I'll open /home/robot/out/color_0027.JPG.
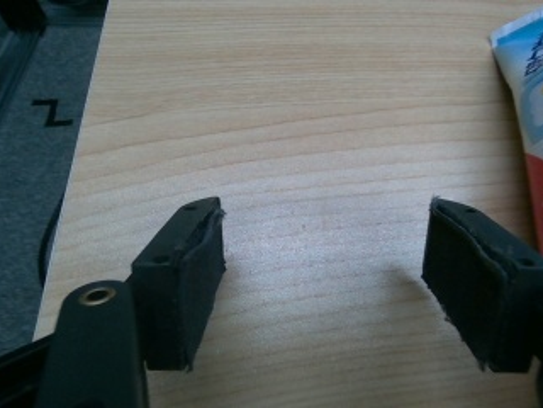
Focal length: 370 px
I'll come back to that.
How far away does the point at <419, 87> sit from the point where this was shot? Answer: 0.149 m
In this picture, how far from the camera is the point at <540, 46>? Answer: 0.131 m
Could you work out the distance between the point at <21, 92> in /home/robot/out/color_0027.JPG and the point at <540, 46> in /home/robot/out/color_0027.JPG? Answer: 1.318 m
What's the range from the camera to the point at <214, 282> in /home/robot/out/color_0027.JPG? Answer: 0.091 m
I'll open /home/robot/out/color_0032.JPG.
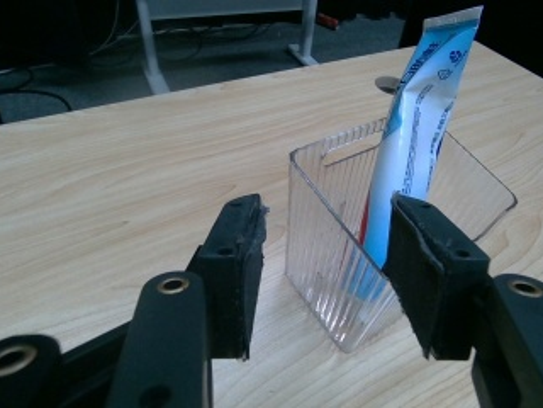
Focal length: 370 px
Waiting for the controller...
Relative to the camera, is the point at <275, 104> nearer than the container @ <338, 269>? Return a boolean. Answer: false
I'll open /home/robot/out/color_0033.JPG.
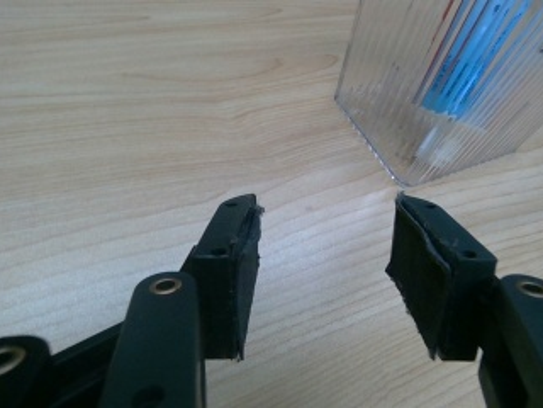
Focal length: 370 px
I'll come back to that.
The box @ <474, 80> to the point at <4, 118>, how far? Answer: 0.217 m
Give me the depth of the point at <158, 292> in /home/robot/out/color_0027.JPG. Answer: 0.068 m
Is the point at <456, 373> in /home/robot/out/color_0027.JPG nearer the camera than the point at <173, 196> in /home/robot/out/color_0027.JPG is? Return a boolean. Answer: true
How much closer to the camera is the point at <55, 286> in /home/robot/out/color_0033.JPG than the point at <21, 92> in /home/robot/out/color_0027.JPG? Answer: 0.969 m
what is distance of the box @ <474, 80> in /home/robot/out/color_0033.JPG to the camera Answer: 0.139 m
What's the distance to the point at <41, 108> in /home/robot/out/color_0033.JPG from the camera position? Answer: 0.196 m
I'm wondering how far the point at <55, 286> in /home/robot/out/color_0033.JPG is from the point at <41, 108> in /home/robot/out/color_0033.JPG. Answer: 0.101 m
